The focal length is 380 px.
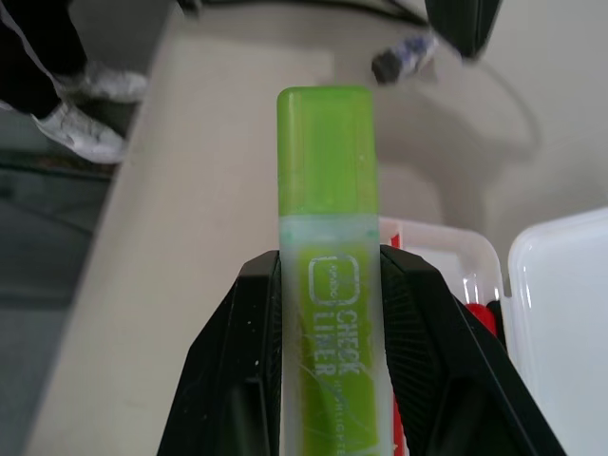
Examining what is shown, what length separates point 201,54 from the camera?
0.228m

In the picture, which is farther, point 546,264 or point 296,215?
point 546,264

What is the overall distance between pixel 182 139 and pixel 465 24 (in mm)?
145

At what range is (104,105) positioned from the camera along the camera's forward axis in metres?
1.026

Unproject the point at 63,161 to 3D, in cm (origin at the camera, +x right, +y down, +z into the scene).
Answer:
(-56.7, -15.9, 89.6)

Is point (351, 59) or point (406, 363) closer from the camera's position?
point (406, 363)

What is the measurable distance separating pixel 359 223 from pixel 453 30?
9.3 cm

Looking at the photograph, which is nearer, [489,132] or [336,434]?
[336,434]

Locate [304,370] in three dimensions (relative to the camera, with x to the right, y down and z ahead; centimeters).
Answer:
(0.1, 3.2, 8.4)

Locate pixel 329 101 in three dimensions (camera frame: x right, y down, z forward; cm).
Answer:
(0.8, -3.2, 9.6)

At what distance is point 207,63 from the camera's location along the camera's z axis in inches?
8.90

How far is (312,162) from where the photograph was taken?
9.4cm

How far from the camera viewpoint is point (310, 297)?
0.283 feet

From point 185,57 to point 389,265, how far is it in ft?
0.655

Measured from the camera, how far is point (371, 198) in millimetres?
94

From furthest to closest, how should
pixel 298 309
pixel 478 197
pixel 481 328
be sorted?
pixel 478 197 → pixel 298 309 → pixel 481 328

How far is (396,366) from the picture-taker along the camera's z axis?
0.079 meters

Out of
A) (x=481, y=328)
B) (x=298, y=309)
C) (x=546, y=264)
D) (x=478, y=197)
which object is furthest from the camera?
(x=478, y=197)

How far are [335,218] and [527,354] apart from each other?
0.128m

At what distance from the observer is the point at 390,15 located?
10.26 inches

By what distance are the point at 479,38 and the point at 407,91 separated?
11.5 cm

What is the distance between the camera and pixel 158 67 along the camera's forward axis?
0.220 m

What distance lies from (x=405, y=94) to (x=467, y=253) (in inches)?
4.29
